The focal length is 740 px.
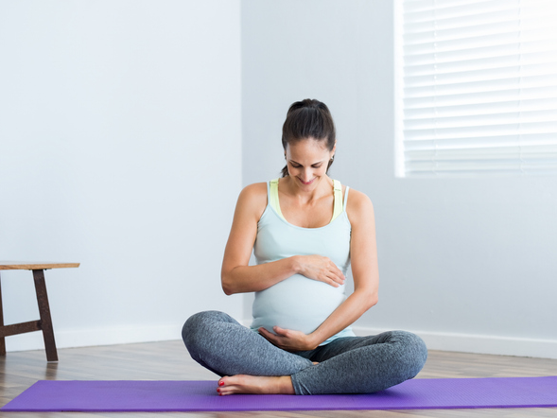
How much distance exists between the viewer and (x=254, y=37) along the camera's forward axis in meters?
4.14

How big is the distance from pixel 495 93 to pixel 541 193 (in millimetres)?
535

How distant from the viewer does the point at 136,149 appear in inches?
149

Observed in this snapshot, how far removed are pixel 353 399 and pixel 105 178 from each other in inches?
81.8

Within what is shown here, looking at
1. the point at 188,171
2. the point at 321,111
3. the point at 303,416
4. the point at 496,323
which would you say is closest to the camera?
the point at 303,416

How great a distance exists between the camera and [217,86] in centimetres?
409

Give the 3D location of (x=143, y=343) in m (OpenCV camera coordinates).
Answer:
(-0.67, 0.66, 3.67)

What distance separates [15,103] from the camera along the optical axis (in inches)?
133

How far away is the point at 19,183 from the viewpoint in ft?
11.1

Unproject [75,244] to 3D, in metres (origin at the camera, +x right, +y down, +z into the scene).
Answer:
(-0.97, 0.17, 3.56)

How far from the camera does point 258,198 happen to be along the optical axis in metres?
2.27

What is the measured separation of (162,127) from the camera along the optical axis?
12.7 feet

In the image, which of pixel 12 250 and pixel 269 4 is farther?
pixel 269 4

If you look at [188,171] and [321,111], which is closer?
[321,111]

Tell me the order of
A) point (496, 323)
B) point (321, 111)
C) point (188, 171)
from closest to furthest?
point (321, 111)
point (496, 323)
point (188, 171)

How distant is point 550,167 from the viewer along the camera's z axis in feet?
10.7

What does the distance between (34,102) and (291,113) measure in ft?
5.71

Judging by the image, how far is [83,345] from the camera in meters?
3.54

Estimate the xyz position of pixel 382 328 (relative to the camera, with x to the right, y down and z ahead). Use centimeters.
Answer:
(51, 59, 364)

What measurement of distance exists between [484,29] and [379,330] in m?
1.52

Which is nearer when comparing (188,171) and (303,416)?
(303,416)

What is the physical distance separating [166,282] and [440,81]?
5.63 ft

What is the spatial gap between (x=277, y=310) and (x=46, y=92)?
193cm
